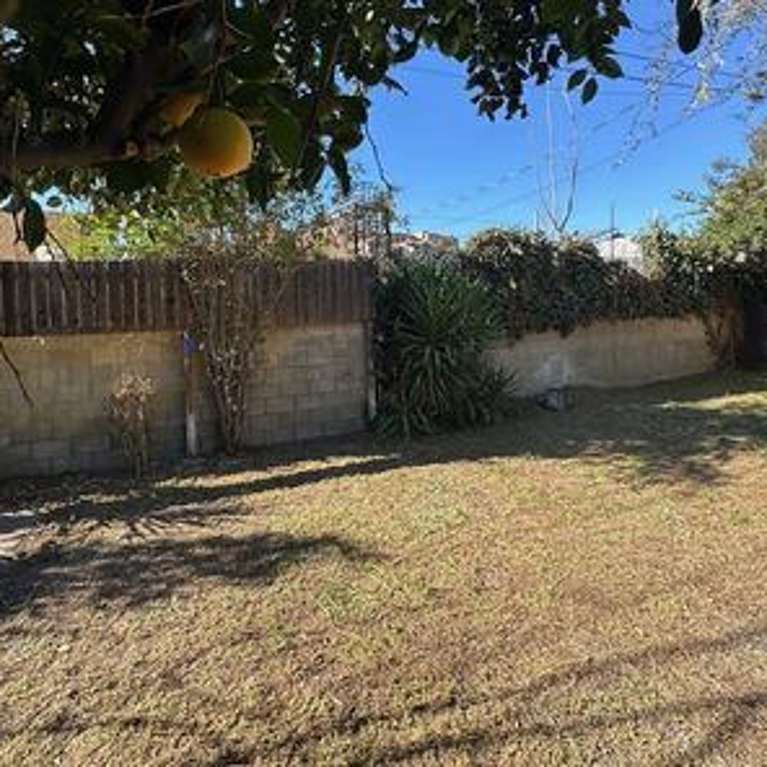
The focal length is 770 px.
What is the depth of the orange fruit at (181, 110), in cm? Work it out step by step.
Endpoints: (200, 94), (167, 128)
Real size ≈ 5.5 cm
Apparent size = √((200 - 167)² + (128 - 94)²) = 47 px
Distance = focal length × real size / apparent size = 770 × 5.5 / 47 = 90.1 cm
